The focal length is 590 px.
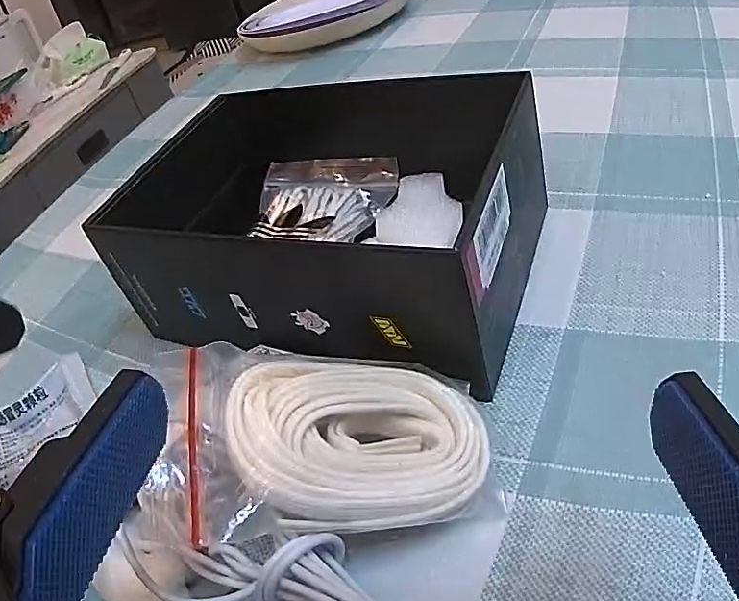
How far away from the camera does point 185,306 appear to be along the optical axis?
0.812ft

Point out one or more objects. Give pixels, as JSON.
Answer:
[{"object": "coiled white cord", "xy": [358, 438]}]

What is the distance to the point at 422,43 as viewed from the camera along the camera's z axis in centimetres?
48.7

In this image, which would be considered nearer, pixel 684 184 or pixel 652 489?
pixel 652 489

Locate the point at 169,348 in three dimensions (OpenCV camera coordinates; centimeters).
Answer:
(-9.9, 2.6, 28.1)

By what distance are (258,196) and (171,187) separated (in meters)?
0.06

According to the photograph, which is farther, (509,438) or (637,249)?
(637,249)

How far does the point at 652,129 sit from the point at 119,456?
32.0 centimetres

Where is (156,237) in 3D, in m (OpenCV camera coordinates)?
(-0.084, -0.022, 0.220)

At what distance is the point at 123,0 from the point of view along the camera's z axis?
2476mm

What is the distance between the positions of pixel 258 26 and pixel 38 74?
834 mm

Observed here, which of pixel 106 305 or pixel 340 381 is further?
pixel 106 305

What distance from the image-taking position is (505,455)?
0.646ft

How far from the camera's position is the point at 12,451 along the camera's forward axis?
248 mm

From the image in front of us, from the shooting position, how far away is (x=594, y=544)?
16.4cm

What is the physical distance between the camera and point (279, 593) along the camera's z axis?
146 mm

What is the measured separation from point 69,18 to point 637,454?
3.46 metres

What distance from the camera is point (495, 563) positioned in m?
0.17
